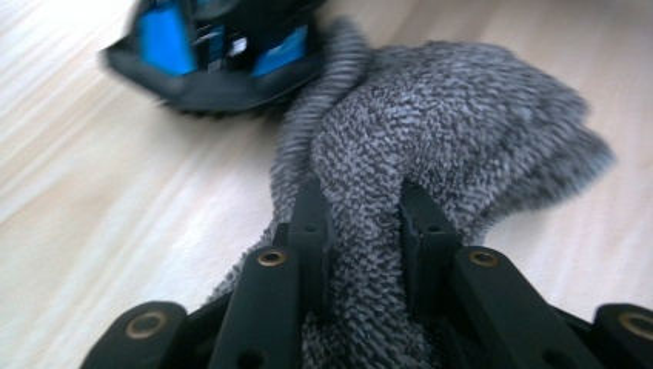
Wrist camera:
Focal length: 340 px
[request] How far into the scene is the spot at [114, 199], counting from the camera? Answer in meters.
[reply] About 0.122 meters.
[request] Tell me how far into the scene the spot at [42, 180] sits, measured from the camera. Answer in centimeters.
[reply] About 12.2 centimeters.
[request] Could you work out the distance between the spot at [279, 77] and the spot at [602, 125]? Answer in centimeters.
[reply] About 14.9 centimeters.
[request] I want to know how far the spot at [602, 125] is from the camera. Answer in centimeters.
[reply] About 15.2 centimeters.
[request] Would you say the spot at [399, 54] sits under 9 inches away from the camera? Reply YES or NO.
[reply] YES.
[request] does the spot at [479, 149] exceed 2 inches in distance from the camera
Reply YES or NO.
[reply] YES.
